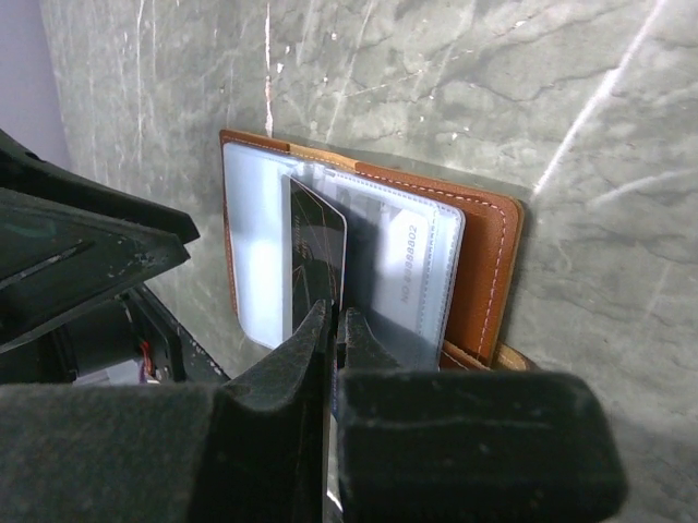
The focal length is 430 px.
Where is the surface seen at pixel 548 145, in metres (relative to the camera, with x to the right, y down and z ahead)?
(0.045, -0.027, 0.101)

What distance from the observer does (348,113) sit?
0.149 metres

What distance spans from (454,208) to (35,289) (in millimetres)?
173

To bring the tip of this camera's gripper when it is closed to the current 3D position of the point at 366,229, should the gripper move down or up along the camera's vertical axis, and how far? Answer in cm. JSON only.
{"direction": "up", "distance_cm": 2.6}

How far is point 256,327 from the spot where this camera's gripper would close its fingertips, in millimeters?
84

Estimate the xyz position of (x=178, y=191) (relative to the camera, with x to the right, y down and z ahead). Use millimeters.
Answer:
(-121, -45, 288)

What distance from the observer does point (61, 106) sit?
1.736 ft

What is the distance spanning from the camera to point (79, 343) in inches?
14.77

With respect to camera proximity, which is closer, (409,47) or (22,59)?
(409,47)

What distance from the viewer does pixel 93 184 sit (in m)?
0.202

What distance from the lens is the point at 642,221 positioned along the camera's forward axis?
9.0cm

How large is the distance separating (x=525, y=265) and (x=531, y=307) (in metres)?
0.012

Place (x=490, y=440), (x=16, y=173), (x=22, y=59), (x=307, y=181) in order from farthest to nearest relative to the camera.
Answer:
1. (x=22, y=59)
2. (x=16, y=173)
3. (x=307, y=181)
4. (x=490, y=440)

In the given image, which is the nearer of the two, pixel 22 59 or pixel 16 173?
pixel 16 173

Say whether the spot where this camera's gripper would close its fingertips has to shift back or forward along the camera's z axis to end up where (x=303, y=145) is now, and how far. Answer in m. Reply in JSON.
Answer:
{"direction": "forward", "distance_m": 0.023}

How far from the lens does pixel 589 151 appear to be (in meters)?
0.094

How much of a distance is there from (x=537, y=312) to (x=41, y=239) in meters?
0.186

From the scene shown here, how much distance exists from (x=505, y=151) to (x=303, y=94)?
89 mm

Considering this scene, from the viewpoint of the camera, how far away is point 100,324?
390 mm

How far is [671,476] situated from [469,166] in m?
0.088

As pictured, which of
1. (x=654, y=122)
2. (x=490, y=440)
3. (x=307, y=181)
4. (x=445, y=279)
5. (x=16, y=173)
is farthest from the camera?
(x=16, y=173)

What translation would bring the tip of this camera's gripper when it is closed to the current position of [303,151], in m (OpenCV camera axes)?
(-0.018, -0.059, 0.020)

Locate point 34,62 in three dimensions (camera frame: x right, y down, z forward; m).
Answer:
(-0.400, -0.243, 0.526)

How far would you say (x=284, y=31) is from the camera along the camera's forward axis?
0.546 feet

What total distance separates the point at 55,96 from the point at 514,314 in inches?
25.55

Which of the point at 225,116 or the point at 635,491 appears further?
the point at 225,116

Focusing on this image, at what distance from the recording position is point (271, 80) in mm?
180
